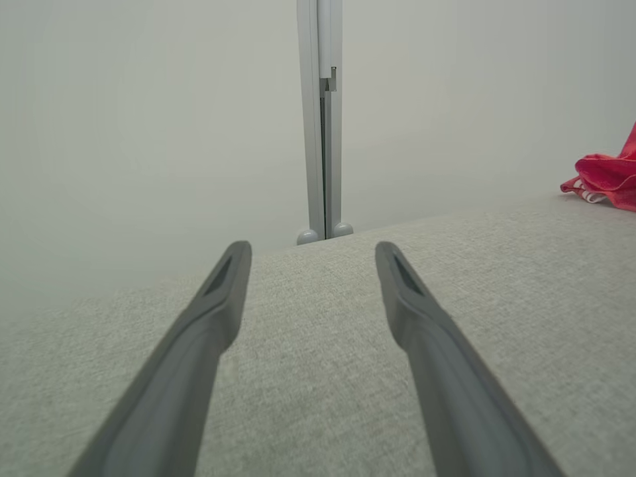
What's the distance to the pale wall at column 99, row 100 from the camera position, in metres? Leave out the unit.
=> 0.384
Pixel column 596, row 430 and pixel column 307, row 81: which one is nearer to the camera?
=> pixel column 596, row 430
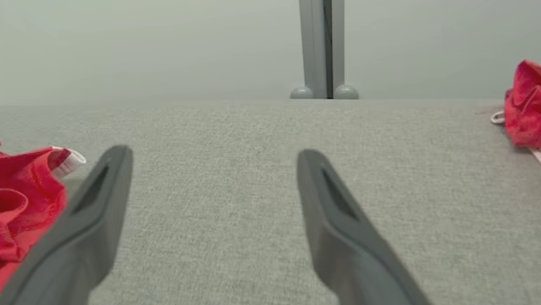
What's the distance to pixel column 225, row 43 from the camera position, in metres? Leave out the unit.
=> 0.676
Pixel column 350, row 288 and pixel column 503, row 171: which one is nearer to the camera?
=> pixel column 350, row 288
